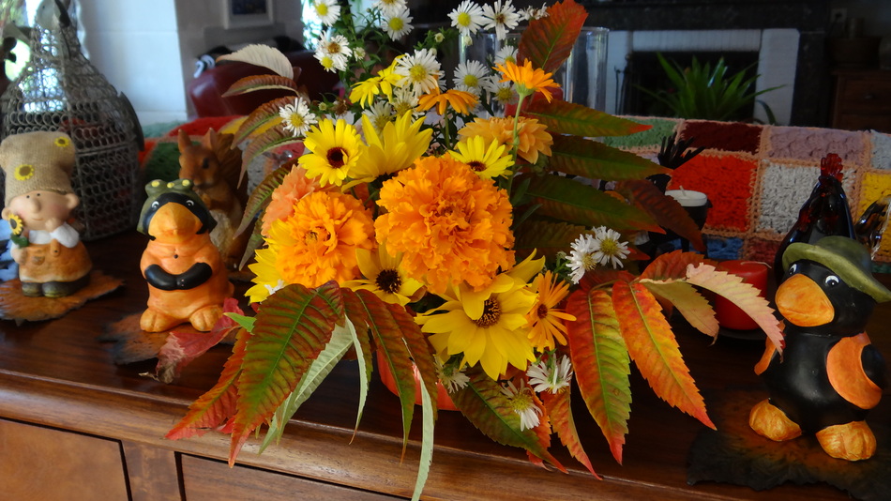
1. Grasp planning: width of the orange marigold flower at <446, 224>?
2.8 inches.
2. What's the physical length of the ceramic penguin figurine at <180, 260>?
4.1 inches.
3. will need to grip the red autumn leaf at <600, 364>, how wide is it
1.1 inches.
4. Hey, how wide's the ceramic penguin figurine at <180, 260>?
2.2 inches.
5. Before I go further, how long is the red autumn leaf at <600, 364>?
3.4 inches.
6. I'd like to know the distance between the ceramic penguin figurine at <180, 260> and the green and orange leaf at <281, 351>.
11.2 inches.
